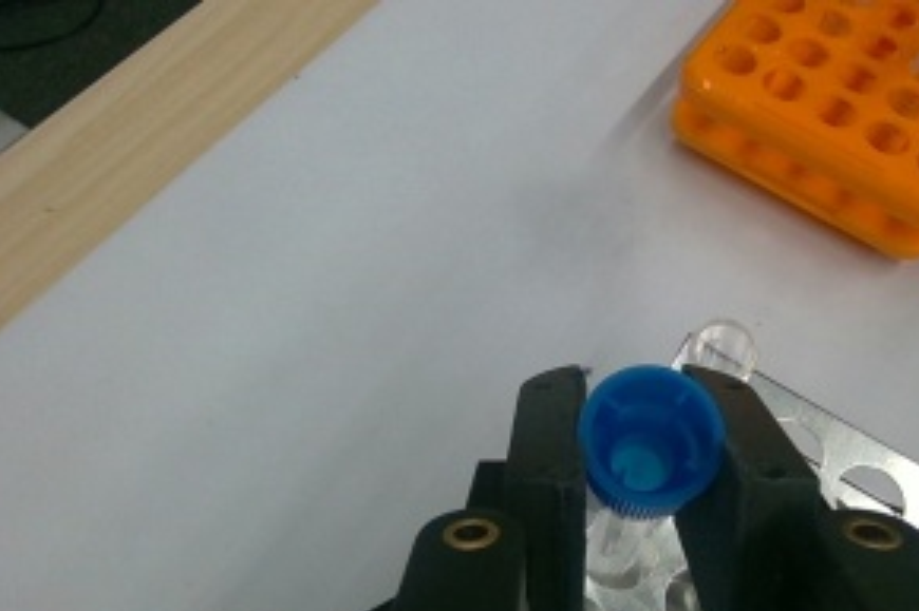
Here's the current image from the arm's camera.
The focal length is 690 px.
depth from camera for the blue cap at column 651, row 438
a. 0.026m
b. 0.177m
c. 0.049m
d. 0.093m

d. 0.093m

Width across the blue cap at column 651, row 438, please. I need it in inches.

0.7in

